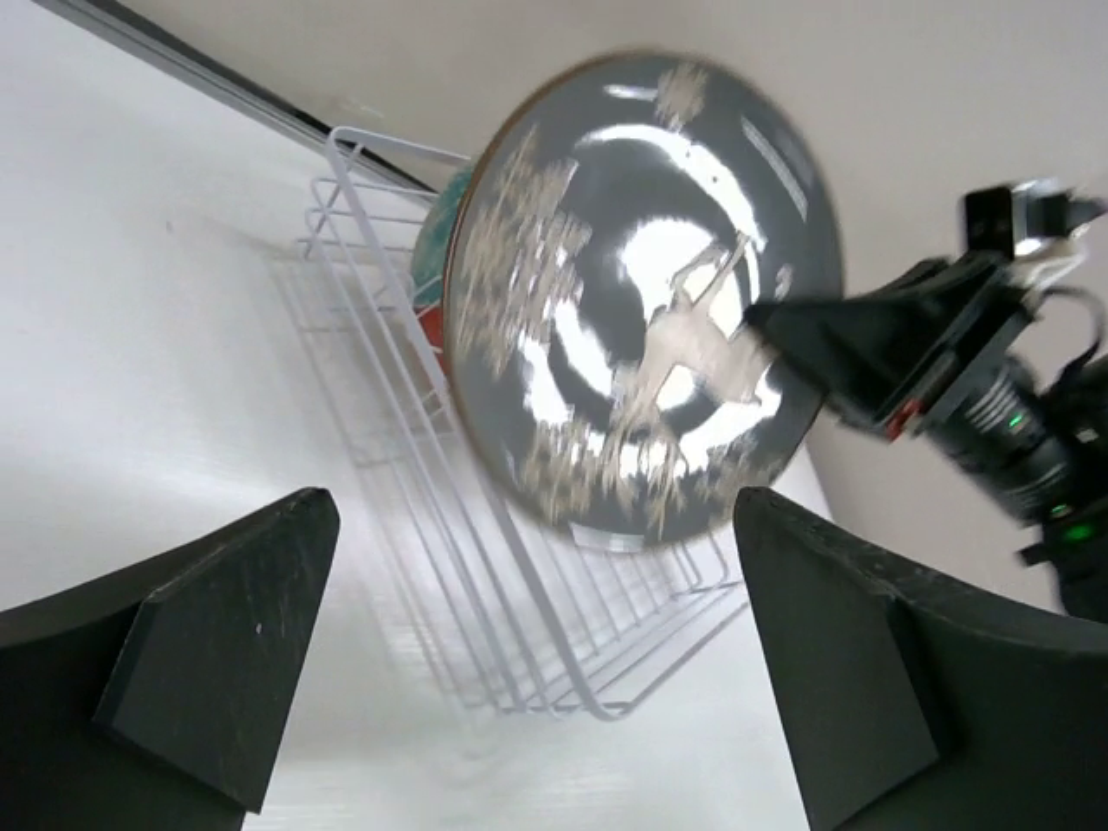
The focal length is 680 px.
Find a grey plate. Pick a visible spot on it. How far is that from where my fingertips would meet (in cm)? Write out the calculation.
Where the fingertips would meet: at (532, 499), depth ~ 14.9 cm
Grey plate: at (648, 198), depth ~ 29.1 cm
Ahead = object depth - fingertip depth = 29.1 - 14.9 = 14.2 cm
Right of the fingertips ~ 4.4 cm
Down from the fingertips ~ -11.4 cm
Total distance = sqrt(ahead**2 + right**2 + down**2) = sqrt(14.2**2 + 4.4**2 + (-11.4)**2) = 18.7 cm
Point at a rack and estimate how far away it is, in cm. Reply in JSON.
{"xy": [516, 618], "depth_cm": 47.6}
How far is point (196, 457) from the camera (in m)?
0.383
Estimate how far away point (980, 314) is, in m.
0.326
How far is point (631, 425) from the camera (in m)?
0.302
